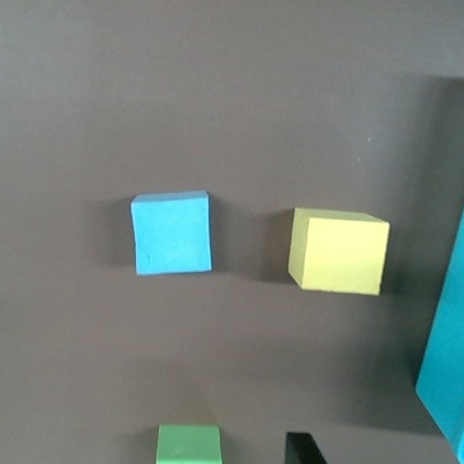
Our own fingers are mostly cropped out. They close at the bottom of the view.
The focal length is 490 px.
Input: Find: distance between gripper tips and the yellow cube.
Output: About 27.6 cm straight-line.
